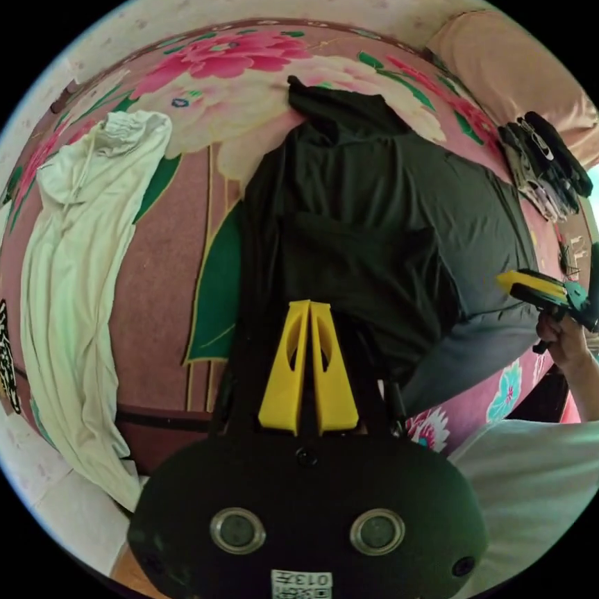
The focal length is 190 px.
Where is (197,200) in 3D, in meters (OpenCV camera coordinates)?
(-0.149, -0.144, 0.241)

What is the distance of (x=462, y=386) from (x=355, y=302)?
27.7 centimetres

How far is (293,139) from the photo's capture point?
24.5 centimetres

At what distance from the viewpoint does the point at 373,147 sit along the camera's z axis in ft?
0.929

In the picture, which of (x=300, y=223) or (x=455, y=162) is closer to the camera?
(x=300, y=223)

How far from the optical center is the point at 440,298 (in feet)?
0.843

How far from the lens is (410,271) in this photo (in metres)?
0.253

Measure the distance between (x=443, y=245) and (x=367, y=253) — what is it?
0.515 feet

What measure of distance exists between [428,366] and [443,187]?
348mm

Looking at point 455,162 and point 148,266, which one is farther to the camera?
point 455,162

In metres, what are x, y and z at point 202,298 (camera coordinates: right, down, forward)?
(-0.124, -0.002, 0.231)

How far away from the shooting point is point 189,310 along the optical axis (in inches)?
8.97

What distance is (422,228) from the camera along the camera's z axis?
0.269m

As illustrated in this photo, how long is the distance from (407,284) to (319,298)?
13.3 cm

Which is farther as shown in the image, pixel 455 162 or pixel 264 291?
pixel 455 162

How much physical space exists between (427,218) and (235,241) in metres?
0.309

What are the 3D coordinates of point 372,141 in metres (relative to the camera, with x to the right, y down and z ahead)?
(0.134, -0.302, 0.284)

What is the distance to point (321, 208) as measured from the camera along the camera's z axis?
0.253m

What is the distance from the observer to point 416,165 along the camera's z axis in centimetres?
28.9

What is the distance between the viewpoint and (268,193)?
0.791 ft

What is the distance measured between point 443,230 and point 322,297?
0.855ft
